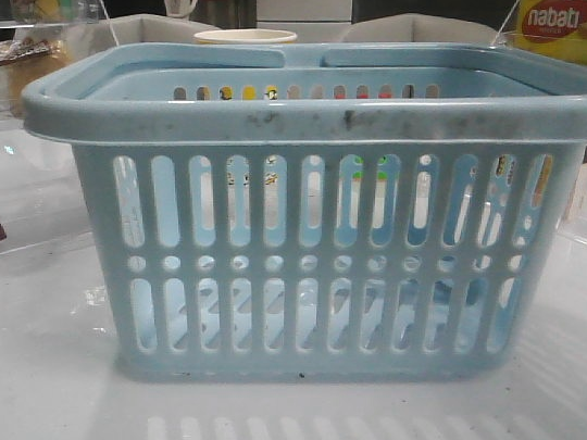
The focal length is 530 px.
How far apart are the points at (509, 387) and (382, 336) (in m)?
0.092
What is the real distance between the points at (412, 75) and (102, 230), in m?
0.287
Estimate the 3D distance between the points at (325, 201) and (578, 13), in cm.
47.9
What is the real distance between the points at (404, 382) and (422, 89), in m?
0.241
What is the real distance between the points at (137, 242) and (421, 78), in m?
0.281
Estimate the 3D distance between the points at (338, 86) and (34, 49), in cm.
31.9
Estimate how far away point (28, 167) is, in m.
0.735
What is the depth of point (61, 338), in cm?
38.4
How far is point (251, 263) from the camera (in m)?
0.297
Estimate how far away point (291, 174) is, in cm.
27.2
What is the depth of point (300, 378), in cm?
34.4
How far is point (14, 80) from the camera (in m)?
0.546
